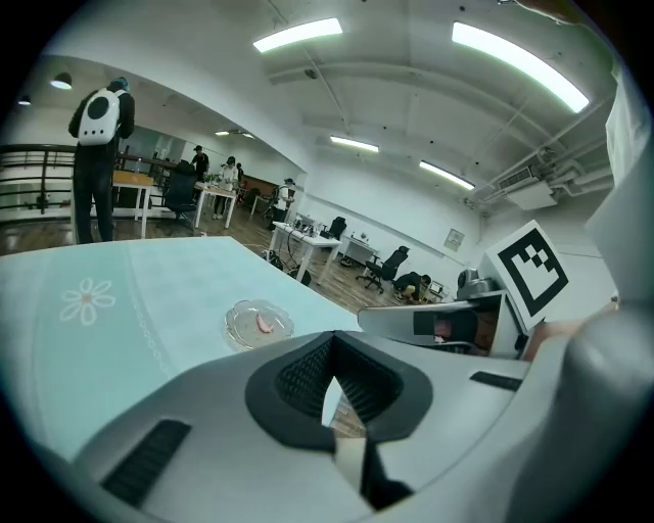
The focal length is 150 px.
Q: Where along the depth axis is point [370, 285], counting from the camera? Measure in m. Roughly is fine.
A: 3.25 m
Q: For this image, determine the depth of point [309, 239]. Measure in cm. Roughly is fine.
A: 153 cm
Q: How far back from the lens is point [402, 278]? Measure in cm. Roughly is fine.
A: 333 cm
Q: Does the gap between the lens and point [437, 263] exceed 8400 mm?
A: nope
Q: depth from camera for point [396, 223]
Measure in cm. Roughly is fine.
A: 396 cm
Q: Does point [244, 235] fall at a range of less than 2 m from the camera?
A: nope
